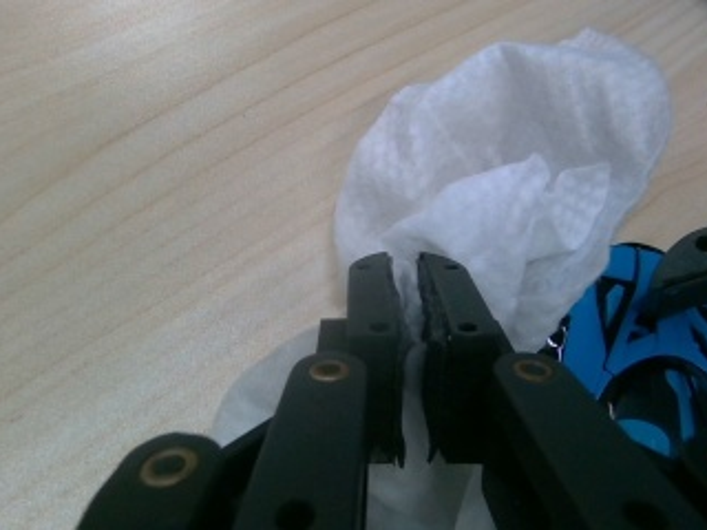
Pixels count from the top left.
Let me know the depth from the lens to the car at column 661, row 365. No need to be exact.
10 cm

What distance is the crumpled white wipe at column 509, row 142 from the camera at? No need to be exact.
10 cm

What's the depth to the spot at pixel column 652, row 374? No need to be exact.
9 cm

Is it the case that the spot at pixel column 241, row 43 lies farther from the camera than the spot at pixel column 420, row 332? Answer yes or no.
Yes

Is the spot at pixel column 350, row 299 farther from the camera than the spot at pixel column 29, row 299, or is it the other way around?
The spot at pixel column 29, row 299

